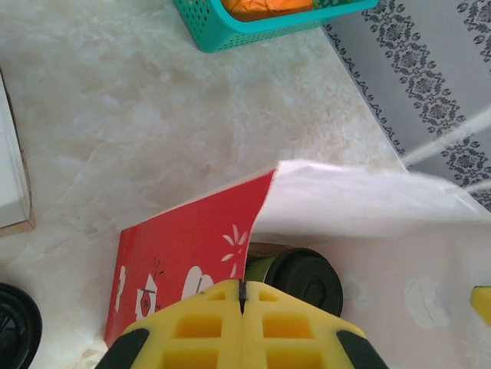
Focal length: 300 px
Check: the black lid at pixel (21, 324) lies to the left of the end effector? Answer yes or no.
Yes

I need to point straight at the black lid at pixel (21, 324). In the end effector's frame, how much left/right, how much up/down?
18.3 cm to the left, then 13.9 cm down

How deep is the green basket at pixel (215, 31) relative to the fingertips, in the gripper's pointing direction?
34.2 cm

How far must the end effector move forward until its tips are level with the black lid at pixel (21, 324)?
10.2 cm

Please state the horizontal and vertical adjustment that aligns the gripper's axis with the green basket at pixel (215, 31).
3.3 cm to the left, then 8.2 cm up

